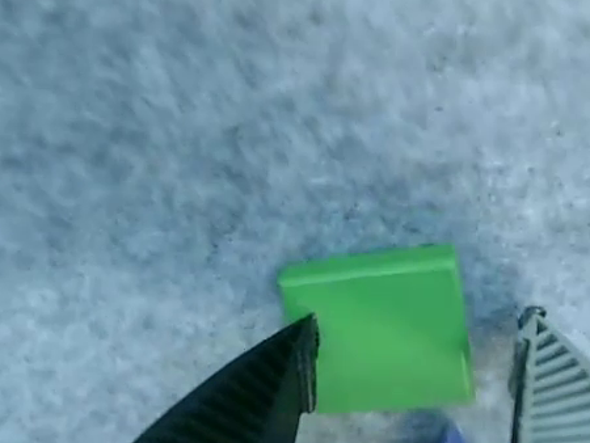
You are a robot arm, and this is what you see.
<question>How wide must the gripper open to fit around the green square?
(A) 28 millimetres
(B) 55 millimetres</question>
<answer>A</answer>
<question>Let me know the depth of the green square.
(A) 23 millimetres
(B) 67 millimetres
(C) 40 millimetres
(D) 113 millimetres</question>
<answer>D</answer>
